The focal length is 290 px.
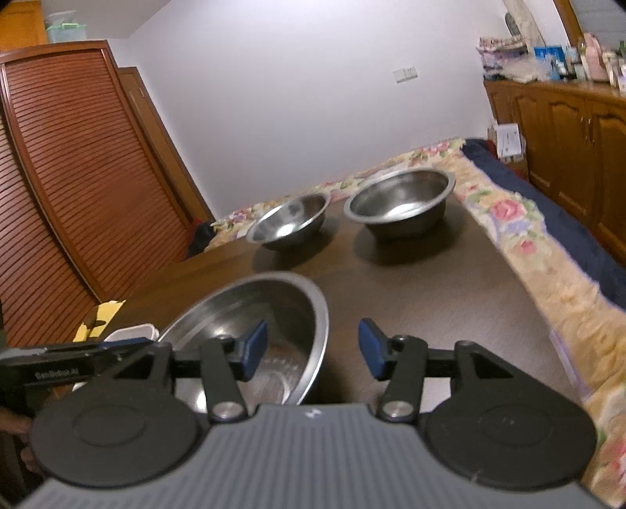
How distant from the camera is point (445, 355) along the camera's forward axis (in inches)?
3.70

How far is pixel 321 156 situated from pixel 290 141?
0.262 metres

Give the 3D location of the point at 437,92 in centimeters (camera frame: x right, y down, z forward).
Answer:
(87.5, -119.1, 168.7)

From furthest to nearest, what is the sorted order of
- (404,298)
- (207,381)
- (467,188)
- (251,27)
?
(251,27), (467,188), (404,298), (207,381)

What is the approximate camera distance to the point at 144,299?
49.8 cm

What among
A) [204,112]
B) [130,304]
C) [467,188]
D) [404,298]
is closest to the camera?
[404,298]

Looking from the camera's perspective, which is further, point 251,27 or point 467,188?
point 251,27

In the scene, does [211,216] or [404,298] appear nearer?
[404,298]

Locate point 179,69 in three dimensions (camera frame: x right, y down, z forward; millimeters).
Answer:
(-1090, -1537, 1793)

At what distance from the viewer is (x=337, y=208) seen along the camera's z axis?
0.441 m

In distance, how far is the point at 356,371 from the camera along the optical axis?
0.618ft

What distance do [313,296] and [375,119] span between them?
6.678 feet

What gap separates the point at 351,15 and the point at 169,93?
1.566 metres

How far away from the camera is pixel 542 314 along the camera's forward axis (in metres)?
0.149

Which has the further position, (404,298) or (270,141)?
(270,141)

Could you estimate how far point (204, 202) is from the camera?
2383 millimetres

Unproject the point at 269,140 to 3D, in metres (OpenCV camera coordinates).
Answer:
(-0.341, -0.906, 2.067)

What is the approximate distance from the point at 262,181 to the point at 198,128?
0.716 metres

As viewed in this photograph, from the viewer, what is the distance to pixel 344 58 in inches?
65.53

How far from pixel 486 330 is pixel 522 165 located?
183.8cm

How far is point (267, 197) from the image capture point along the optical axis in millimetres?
2333

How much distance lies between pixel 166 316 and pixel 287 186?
1982 mm

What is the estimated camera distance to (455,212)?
0.960 ft
